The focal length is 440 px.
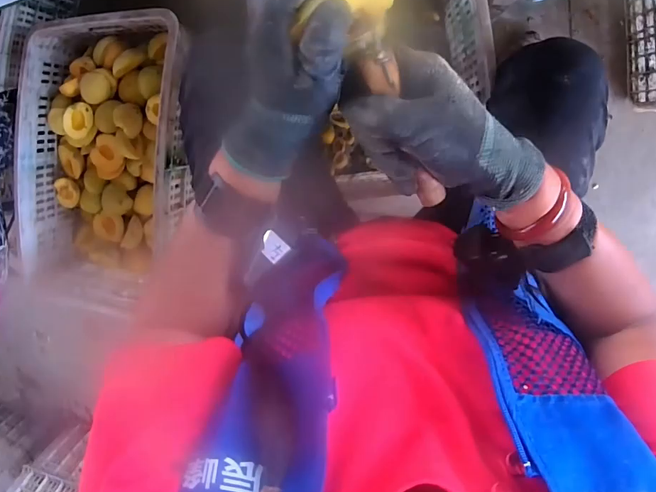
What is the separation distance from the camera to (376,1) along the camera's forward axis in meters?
0.226

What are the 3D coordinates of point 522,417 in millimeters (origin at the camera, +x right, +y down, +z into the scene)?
(102, 94, 206)

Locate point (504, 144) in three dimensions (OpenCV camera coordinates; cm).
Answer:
(11.3, -6.6, 26.2)

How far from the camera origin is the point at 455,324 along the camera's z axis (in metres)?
0.304

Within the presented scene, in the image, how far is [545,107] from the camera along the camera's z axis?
0.380 meters

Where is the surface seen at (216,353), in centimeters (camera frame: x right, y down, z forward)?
(-7.5, 7.1, 27.7)

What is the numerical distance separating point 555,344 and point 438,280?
12.2 centimetres

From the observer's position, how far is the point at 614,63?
77.0cm

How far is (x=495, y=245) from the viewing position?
1.084 ft

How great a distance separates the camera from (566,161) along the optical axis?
0.396 m

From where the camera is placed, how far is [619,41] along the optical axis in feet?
2.468

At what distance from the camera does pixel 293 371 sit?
0.245 meters

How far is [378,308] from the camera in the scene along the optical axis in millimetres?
327
